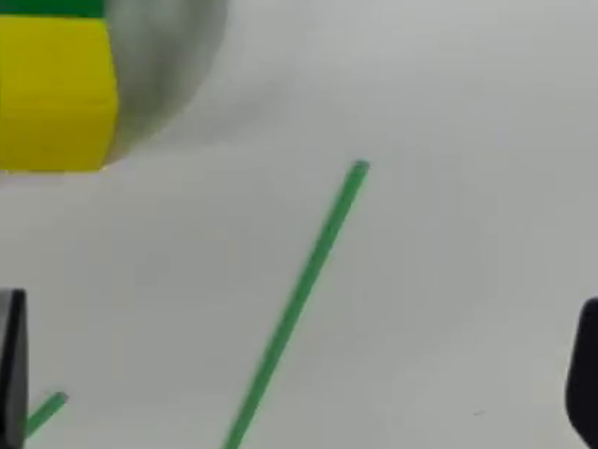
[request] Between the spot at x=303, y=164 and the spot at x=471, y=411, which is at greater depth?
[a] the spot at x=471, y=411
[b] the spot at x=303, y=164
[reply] a
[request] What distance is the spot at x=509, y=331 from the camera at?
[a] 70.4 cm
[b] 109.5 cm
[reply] a
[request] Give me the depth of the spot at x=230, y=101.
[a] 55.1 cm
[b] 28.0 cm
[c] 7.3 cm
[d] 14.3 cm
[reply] a
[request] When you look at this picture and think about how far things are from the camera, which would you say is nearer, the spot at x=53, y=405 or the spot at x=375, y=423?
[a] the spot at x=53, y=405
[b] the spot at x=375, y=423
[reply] a
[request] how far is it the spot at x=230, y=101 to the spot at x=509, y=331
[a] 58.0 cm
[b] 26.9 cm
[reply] b
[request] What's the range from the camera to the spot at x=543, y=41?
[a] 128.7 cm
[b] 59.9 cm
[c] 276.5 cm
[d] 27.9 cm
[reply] b
